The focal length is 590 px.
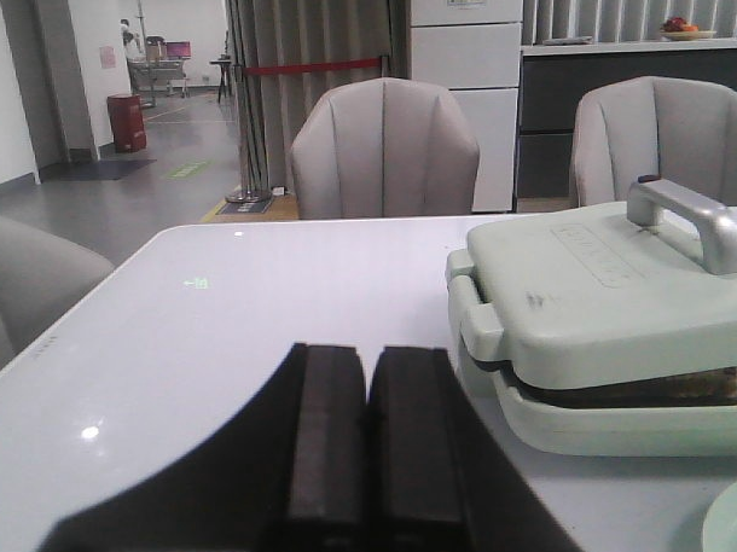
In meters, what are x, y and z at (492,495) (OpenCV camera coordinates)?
(0.015, 0.027, 0.075)

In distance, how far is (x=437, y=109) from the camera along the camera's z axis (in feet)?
5.11

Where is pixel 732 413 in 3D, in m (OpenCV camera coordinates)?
(0.208, 0.078, 0.343)

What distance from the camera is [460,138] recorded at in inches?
59.24

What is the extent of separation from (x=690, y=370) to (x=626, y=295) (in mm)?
56

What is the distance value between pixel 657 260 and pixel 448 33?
119.28 inches

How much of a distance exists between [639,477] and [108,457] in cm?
35.3

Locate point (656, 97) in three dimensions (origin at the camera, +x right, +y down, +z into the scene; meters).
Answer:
(0.662, -0.411, 1.356)

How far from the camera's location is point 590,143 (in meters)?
1.28

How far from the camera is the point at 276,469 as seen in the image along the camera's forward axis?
75mm

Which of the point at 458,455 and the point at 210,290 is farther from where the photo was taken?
the point at 210,290

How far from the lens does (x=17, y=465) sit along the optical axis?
1.368 ft

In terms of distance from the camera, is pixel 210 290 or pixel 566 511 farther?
pixel 210 290

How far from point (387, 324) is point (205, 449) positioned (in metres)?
0.52

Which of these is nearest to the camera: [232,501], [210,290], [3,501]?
[232,501]

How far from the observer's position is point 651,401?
1.149 feet

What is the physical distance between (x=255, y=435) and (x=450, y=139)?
150.7 cm

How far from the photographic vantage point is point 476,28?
310.9cm

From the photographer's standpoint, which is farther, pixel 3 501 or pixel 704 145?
pixel 704 145

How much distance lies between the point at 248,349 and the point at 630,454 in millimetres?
336

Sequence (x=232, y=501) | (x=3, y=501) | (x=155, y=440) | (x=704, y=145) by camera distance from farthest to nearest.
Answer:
(x=704, y=145) > (x=155, y=440) > (x=3, y=501) > (x=232, y=501)

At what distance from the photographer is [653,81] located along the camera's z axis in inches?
53.87

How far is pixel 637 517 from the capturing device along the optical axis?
0.35 meters
